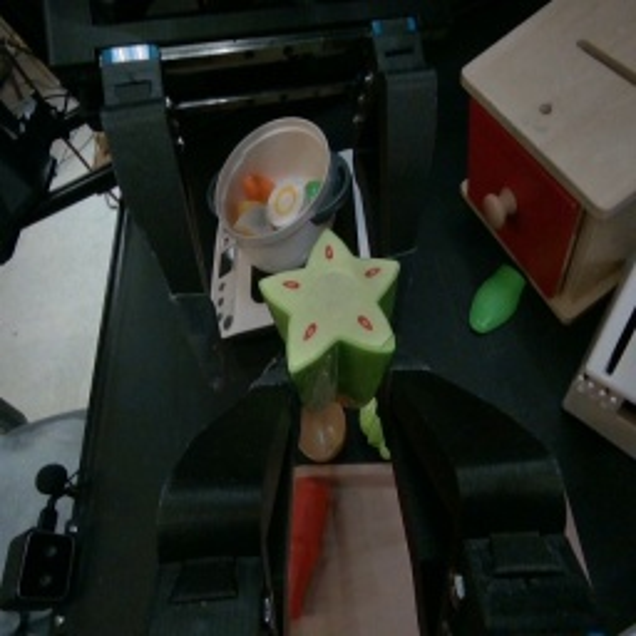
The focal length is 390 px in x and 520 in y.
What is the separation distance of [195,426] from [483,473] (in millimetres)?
371

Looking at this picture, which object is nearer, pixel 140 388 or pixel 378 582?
pixel 378 582

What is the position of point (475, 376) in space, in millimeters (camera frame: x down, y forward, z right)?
(40, 342, 137)

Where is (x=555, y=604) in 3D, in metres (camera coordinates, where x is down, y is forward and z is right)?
(0.035, 0.063, 0.038)

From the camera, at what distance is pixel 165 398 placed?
0.42m

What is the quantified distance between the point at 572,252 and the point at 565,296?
47mm

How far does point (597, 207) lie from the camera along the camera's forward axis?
25.1cm

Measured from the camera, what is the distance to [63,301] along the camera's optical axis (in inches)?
65.57

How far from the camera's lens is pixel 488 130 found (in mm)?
333

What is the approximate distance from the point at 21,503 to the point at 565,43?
665mm

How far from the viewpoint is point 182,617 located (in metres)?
0.06

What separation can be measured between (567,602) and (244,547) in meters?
0.05

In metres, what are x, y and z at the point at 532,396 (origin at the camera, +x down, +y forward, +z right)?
(0.050, 0.322, 0.177)

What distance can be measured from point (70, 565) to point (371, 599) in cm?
27.6

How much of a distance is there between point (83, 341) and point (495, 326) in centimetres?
161.0

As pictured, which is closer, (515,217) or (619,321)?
(619,321)

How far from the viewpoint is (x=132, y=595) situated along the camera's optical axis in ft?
1.13

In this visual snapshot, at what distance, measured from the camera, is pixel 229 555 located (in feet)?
0.23

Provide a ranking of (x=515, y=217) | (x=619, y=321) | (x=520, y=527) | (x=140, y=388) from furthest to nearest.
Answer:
(x=140, y=388) → (x=515, y=217) → (x=619, y=321) → (x=520, y=527)

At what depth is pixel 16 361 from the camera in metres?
1.59

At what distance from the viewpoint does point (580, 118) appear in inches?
10.90

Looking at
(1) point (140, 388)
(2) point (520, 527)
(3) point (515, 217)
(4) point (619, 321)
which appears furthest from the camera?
(1) point (140, 388)

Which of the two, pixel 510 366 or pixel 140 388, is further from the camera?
pixel 140 388
